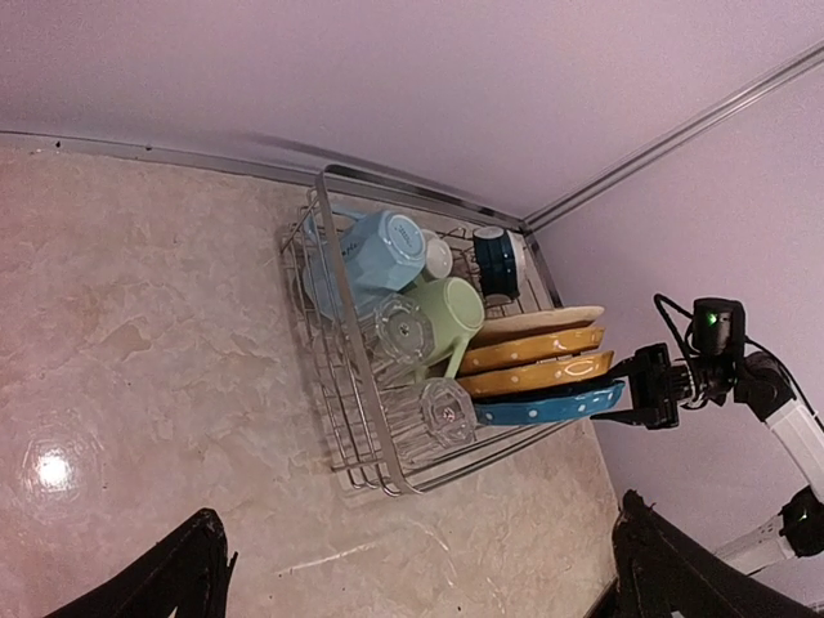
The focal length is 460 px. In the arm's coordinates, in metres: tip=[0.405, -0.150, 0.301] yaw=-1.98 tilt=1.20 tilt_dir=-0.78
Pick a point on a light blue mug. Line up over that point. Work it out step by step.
Light blue mug: pixel (384, 243)
Going straight down, the gripper lands at: (155, 542)
Error right in the image ≈ 0.105 m
Error up in the image ≈ 0.254 m
Image right, in the arm's axes = (cos(yaw), sin(yaw)) = (cos(-1.98), sin(-1.98)) = (-0.398, -0.917)
Image up, in the arm's axes = (-sin(yaw), cos(yaw)) = (0.917, -0.398)
Move = error right * image right + error up * image up = 0.105 * (-0.398, -0.917) + 0.254 * (0.917, -0.398) = (0.191, -0.197) m
New position = tip + move = (0.405, -0.150) + (0.191, -0.197) = (0.596, -0.347) m
Length of the move = sqrt(0.191^2 + (-0.197)^2) = 0.274 m
Already lined up (within 0.02 m)? 0.274 >= 0.02, so no
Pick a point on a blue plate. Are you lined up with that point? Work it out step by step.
Blue plate: pixel (594, 402)
Going straight down, the gripper lands at: (155, 542)
Error right in the image ≈ 0.346 m
Error up in the image ≈ 0.154 m
Image right, in the arm's axes = (cos(yaw), sin(yaw)) = (cos(-1.98), sin(-1.98)) = (-0.398, -0.917)
Image up, in the arm's axes = (-sin(yaw), cos(yaw)) = (0.917, -0.398)
Move = error right * image right + error up * image up = 0.346 * (-0.398, -0.917) + 0.154 * (0.917, -0.398) = (0.004, -0.379) m
New position = tip + move = (0.405, -0.150) + (0.004, -0.379) = (0.409, -0.529) m
Length of the move = sqrt(0.004^2 + (-0.379)^2) = 0.379 m
Lined up (within 0.02 m)? 0.379 >= 0.02, so no
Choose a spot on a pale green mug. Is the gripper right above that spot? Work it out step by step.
Pale green mug: pixel (451, 301)
Going straight down, the gripper lands at: (155, 542)
Error right in the image ≈ 0.193 m
Error up in the image ≈ 0.238 m
Image right, in the arm's axes = (cos(yaw), sin(yaw)) = (cos(-1.98), sin(-1.98)) = (-0.398, -0.917)
Image up, in the arm's axes = (-sin(yaw), cos(yaw)) = (0.917, -0.398)
Move = error right * image right + error up * image up = 0.193 * (-0.398, -0.917) + 0.238 * (0.917, -0.398) = (0.141, -0.272) m
New position = tip + move = (0.405, -0.150) + (0.141, -0.272) = (0.546, -0.422) m
Length of the move = sqrt(0.141^2 + (-0.272)^2) = 0.306 m
Lined up (within 0.02 m)? 0.306 >= 0.02, so no
